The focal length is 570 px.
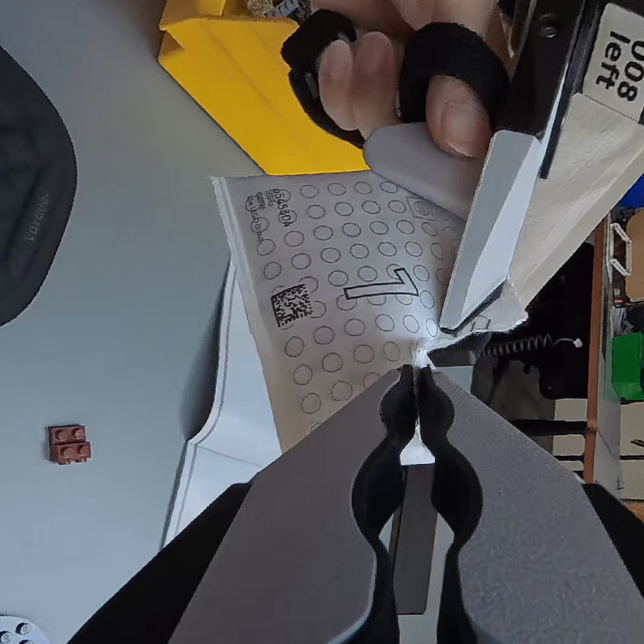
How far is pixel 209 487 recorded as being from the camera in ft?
1.200

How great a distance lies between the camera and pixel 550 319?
195.2cm

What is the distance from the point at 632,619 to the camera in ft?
0.199

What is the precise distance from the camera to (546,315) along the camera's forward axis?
2.000 metres

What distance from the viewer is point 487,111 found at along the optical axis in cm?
19.5

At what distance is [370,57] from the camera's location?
0.231m

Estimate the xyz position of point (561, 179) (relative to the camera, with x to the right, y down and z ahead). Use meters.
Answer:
(0.203, -0.115, 0.469)

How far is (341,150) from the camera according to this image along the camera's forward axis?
1.274ft

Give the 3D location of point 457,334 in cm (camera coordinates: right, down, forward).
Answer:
(4.3, 0.5, 17.2)

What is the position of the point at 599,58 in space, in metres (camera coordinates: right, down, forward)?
(0.122, -0.111, 0.250)

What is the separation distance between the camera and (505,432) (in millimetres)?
101

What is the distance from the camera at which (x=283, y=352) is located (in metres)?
0.163
